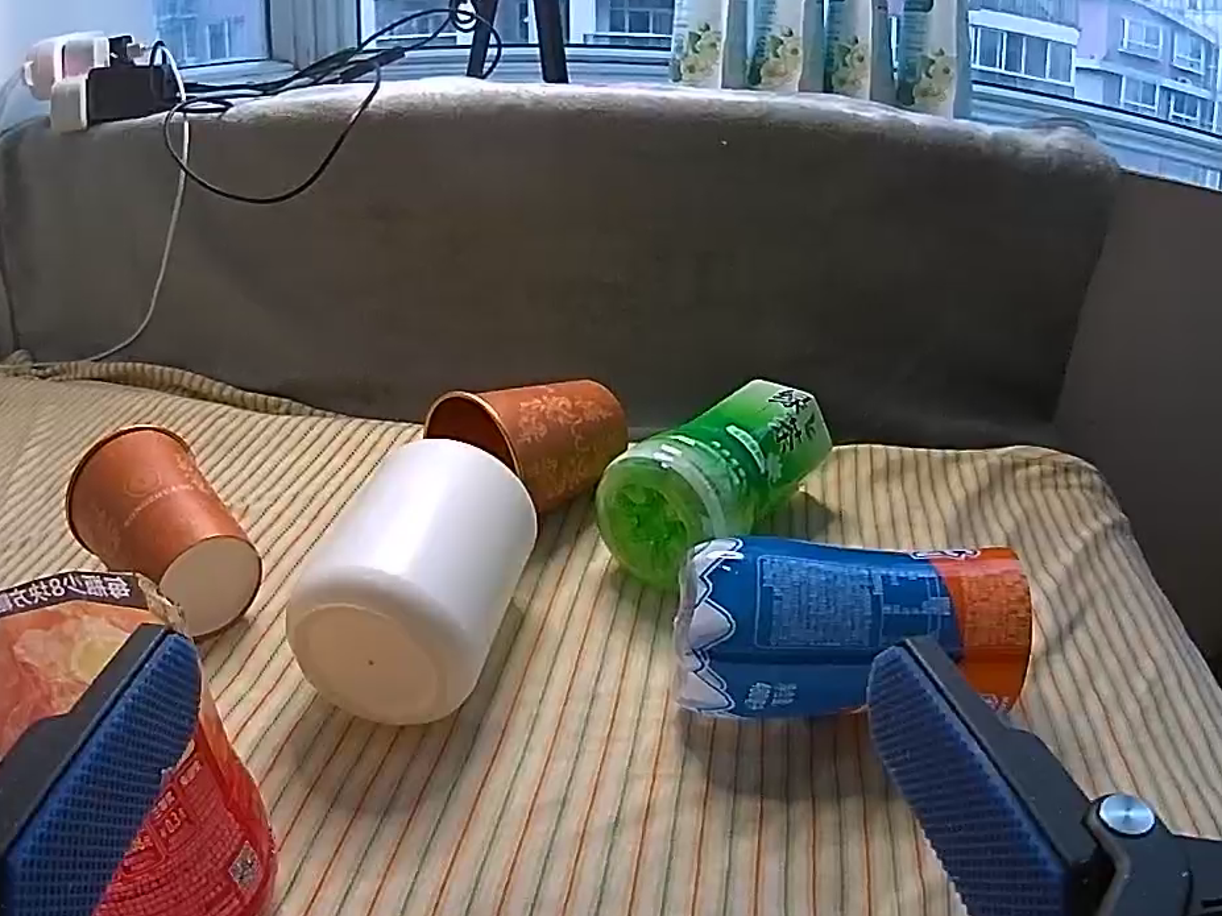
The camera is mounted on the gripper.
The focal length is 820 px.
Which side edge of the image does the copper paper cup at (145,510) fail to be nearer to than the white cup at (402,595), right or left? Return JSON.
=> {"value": "right"}
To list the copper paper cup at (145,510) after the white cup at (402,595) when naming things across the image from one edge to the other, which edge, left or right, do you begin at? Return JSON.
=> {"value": "right"}
